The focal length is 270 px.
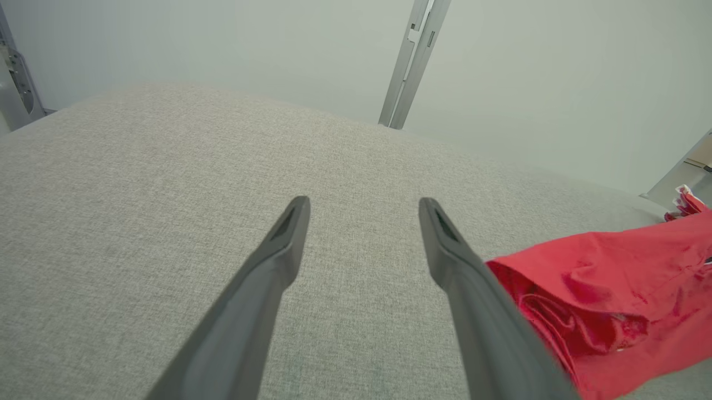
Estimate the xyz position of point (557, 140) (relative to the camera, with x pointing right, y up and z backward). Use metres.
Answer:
(0.622, 0.151, -0.821)

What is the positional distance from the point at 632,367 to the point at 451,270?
9.11 inches

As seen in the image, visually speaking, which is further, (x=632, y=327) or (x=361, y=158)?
(x=361, y=158)

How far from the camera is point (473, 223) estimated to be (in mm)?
285

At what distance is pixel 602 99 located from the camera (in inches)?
29.27

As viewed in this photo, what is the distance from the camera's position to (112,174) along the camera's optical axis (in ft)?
0.753

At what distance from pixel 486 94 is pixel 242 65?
66.4cm

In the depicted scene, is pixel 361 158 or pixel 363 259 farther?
pixel 361 158

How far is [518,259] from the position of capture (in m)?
0.221

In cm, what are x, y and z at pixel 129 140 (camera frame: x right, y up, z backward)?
(-23.2, 5.0, -27.0)

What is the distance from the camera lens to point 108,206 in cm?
20.3

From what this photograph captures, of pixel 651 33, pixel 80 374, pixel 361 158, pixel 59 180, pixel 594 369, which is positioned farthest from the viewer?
pixel 651 33

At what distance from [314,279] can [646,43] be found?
1013 mm

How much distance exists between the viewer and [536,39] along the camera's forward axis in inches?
25.99

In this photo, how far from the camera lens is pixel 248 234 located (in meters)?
0.213

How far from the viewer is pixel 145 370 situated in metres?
0.138
